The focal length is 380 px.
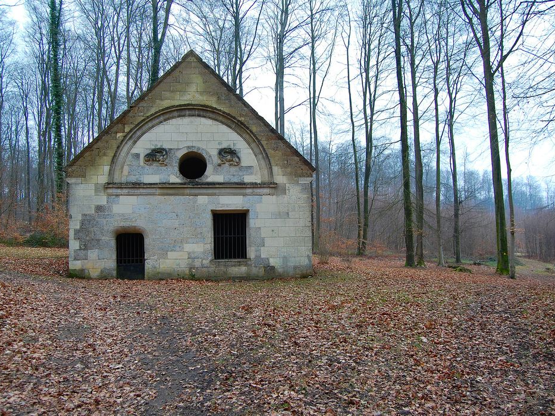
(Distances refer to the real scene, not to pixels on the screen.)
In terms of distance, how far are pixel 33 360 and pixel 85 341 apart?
0.97 metres

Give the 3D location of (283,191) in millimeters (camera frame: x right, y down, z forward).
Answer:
(198, -574, 12927)

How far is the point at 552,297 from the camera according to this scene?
8948 millimetres

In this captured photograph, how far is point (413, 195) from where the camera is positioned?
17.5 m

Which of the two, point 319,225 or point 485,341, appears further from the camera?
point 319,225

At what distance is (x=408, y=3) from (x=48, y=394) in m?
19.9

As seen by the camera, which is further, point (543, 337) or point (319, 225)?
point (319, 225)

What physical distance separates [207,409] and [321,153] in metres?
39.0

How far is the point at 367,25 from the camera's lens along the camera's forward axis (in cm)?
2456

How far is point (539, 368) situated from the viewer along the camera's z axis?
5.37m

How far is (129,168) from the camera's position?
1238 cm

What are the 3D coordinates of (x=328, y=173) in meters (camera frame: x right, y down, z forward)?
(4.94, -3.31, 37.03)

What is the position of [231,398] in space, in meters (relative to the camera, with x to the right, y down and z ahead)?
(-0.55, 2.29, 4.58)

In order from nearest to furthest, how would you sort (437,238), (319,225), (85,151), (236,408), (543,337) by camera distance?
1. (236,408)
2. (543,337)
3. (85,151)
4. (437,238)
5. (319,225)

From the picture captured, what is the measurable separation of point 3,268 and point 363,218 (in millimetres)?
20127

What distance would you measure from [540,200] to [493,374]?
82.1m

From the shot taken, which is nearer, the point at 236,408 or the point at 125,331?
the point at 236,408

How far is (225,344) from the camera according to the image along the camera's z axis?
20.5ft

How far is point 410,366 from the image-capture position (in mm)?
5495

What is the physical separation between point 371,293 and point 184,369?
613 centimetres

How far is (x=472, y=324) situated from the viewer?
23.9 feet

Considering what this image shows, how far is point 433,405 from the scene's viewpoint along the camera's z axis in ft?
14.7

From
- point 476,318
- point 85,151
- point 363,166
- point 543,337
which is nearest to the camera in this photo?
point 543,337
